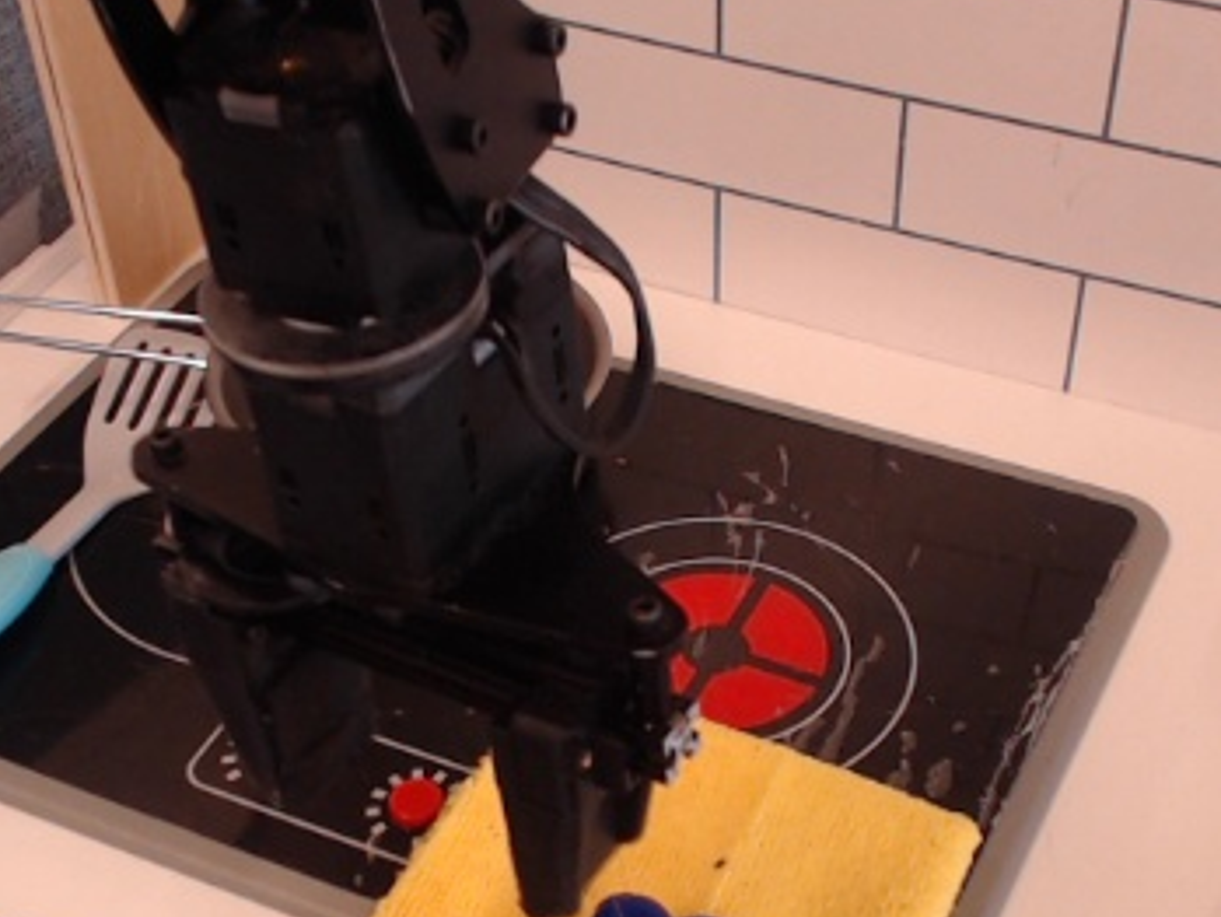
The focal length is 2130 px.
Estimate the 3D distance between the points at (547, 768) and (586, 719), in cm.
1.0
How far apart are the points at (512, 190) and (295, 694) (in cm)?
11.2
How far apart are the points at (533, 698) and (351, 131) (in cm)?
9.2
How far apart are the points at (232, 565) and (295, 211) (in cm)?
8.6
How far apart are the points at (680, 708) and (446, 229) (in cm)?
8.1
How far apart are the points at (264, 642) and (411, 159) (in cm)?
10.4
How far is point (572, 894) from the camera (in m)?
0.34
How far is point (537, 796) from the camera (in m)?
0.33
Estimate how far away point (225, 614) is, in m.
0.34
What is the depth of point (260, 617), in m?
0.35
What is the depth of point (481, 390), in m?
0.31
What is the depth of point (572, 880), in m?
0.34
